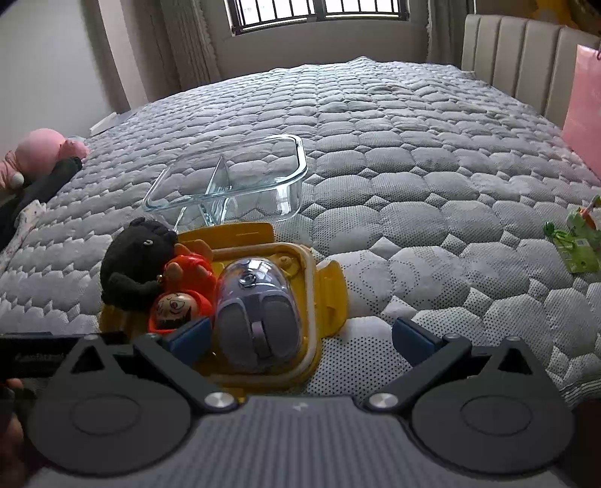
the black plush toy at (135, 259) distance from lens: 19.5 centimetres
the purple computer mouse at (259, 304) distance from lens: 18.5 centimetres
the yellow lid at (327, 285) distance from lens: 22.4 centimetres
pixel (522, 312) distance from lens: 17.6 centimetres
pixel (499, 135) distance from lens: 40.5 centimetres
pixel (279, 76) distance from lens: 98.2 centimetres
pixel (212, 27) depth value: 155.3 centimetres
